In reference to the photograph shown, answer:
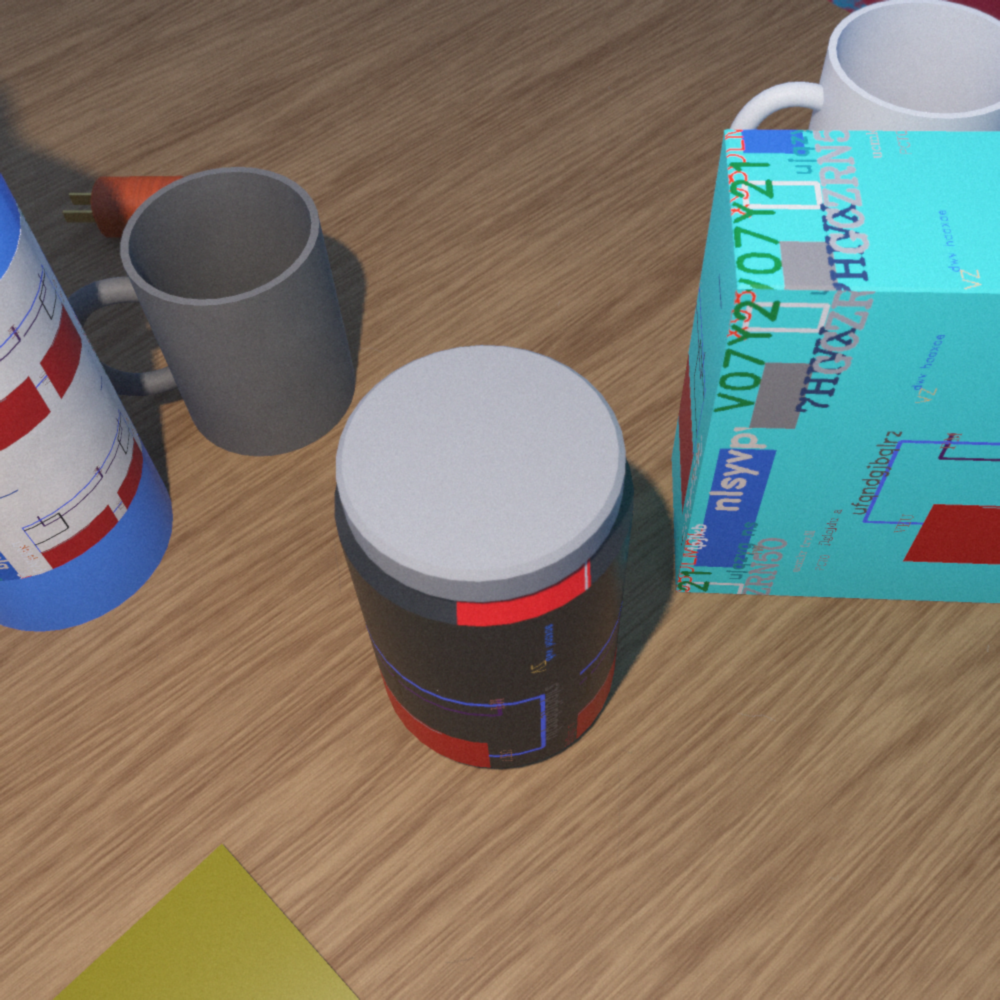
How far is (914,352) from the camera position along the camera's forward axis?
29.7cm

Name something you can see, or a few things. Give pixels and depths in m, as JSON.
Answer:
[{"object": "mug", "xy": [247, 344], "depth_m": 0.405}]

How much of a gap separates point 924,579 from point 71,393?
0.31m

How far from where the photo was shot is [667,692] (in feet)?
1.30

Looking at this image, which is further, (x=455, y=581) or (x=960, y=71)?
(x=960, y=71)

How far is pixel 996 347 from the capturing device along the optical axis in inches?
11.56

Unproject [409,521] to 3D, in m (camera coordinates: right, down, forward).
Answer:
(-0.024, 0.006, 0.281)

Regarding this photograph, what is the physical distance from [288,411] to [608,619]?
182 mm

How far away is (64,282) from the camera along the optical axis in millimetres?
525

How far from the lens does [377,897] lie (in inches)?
14.15

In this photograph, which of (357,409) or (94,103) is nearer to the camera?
(357,409)

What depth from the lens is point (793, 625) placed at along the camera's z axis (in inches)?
16.09

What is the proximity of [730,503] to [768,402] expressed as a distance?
5.5 cm

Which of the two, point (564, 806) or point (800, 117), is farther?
point (800, 117)

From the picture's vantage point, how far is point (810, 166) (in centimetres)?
30.5

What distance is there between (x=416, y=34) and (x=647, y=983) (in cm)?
51.9

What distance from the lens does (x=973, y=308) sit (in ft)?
0.93

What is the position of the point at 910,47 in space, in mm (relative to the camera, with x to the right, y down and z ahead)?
(181, -199, 476)
